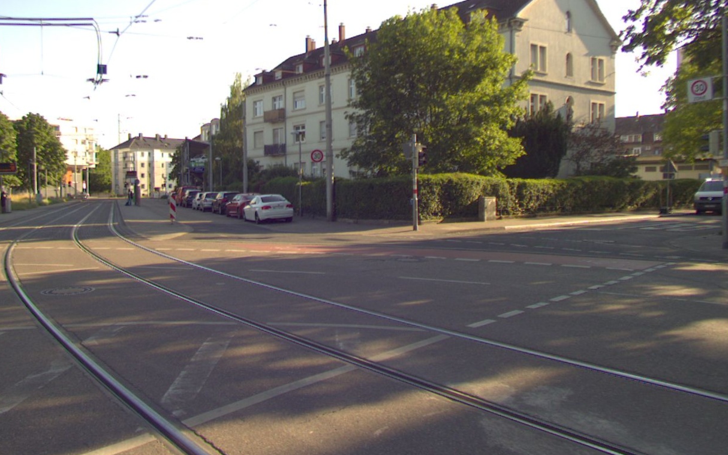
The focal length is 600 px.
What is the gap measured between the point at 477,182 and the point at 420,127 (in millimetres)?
5460

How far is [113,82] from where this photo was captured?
63.6 feet

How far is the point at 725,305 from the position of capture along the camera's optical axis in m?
8.21

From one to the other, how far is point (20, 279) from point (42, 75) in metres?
11.1

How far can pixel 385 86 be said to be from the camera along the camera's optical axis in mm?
30263

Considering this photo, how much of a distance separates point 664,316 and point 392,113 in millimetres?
22804

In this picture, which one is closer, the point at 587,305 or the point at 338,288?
the point at 587,305

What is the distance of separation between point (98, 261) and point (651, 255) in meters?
12.6

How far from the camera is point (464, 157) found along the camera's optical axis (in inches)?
1228

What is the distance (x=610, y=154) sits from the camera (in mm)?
46587

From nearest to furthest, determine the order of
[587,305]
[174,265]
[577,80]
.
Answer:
[587,305] < [174,265] < [577,80]

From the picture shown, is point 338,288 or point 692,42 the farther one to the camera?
point 692,42

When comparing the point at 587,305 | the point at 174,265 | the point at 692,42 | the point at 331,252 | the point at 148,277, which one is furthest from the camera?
the point at 692,42

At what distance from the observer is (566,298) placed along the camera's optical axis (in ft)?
28.7

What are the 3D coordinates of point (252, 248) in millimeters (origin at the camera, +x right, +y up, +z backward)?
(-2962, -552, -15681)

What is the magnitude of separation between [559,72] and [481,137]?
893 inches

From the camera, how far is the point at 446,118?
29089 mm

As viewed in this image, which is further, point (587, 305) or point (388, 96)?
point (388, 96)

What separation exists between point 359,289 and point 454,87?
22070 mm

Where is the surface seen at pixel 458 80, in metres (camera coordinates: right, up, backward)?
(4.39, 6.80, -28.98)

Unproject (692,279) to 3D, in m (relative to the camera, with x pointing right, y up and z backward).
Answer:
(5.28, -0.79, -10.73)

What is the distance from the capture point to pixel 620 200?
35.7 metres

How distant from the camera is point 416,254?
14599 millimetres
